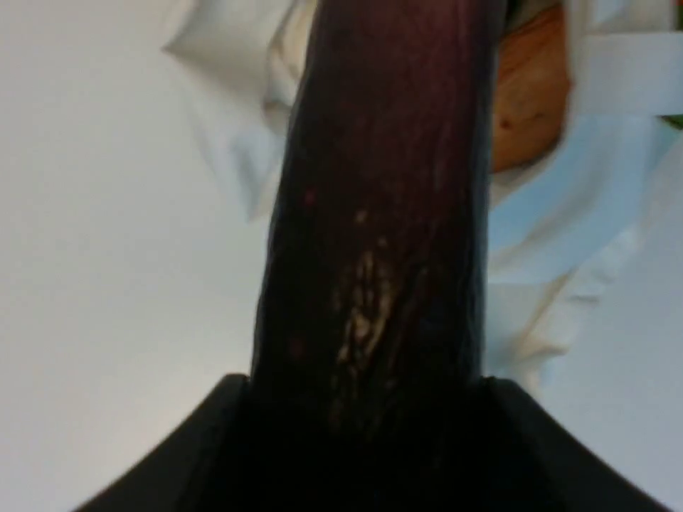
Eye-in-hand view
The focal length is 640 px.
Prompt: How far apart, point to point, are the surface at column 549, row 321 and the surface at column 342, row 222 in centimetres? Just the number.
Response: 29.9

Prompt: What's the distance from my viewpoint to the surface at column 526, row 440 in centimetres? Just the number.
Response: 8.9

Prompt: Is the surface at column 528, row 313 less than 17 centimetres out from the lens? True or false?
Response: false

